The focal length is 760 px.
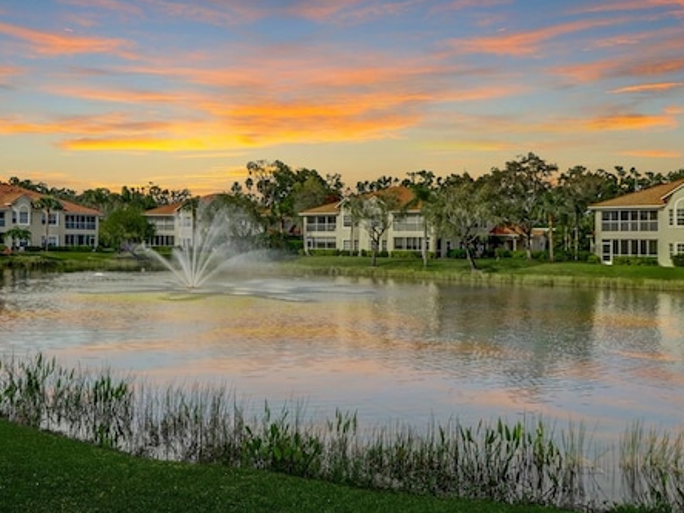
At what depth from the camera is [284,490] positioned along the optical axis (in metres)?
12.5

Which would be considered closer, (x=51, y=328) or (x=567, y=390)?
(x=567, y=390)

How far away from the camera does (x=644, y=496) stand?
14532 mm

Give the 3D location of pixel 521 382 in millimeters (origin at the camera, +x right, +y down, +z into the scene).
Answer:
(6112, 4321, 26722)

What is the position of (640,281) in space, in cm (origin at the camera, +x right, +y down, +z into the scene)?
(2610, 214, 6917)

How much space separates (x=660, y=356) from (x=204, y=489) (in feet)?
85.5

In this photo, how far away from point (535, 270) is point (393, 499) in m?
69.7

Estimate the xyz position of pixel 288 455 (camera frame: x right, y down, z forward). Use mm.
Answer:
(-1031, 3820, 14690)

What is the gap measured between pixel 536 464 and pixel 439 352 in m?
17.6

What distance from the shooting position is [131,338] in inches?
1375

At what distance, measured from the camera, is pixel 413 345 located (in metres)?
34.5

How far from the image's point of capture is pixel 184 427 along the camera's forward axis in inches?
705

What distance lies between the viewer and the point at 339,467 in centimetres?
1468

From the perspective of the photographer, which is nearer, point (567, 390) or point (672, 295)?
point (567, 390)

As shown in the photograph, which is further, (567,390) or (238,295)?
(238,295)

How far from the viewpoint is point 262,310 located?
4794 cm

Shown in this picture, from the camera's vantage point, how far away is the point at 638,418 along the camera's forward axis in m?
22.2

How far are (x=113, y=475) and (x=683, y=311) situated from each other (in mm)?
45170

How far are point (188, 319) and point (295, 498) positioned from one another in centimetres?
3144

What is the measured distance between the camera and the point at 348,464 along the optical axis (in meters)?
15.2

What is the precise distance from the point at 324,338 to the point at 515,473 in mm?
21197

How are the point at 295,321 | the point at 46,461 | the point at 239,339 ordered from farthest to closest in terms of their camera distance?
the point at 295,321, the point at 239,339, the point at 46,461

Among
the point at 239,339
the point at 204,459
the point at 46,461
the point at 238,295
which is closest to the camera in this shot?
the point at 46,461
